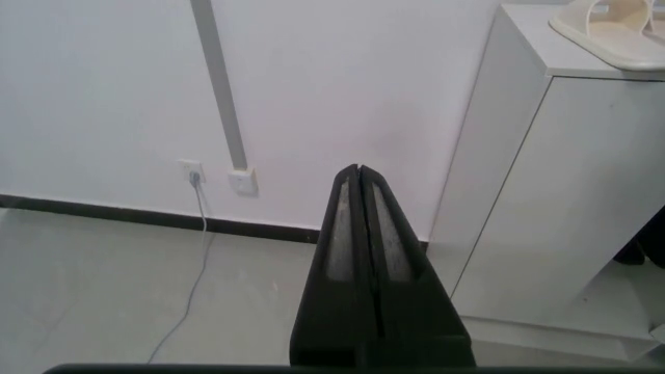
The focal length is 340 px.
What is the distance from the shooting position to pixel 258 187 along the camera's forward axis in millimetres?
862

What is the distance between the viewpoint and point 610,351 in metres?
0.785

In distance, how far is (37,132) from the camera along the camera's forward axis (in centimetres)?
81.8

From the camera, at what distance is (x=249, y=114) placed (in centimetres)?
72.7

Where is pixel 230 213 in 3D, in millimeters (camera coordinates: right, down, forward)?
(-277, 70, 938)

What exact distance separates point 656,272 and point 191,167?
44.38 inches

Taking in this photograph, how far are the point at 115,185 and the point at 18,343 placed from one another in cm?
41.7

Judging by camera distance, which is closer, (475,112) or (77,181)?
(475,112)

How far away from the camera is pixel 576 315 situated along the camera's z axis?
72.7cm

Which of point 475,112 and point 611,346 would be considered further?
point 611,346

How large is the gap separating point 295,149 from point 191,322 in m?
0.492

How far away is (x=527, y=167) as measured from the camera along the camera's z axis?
456 mm

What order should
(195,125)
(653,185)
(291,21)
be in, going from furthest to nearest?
(195,125) > (291,21) > (653,185)

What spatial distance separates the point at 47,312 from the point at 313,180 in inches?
28.86

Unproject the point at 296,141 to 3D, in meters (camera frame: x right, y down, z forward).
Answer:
(-0.075, -0.104, 0.759)

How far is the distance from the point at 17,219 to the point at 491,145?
1300 millimetres

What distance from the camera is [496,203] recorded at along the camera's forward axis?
50.2cm

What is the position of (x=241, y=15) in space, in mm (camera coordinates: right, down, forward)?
(-158, -308, 602)

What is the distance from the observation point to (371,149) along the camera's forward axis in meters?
0.751

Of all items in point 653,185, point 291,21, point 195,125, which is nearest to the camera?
point 653,185

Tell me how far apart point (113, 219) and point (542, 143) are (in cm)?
109.4

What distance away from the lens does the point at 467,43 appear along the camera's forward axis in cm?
58.8

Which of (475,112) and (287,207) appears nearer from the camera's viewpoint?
(475,112)
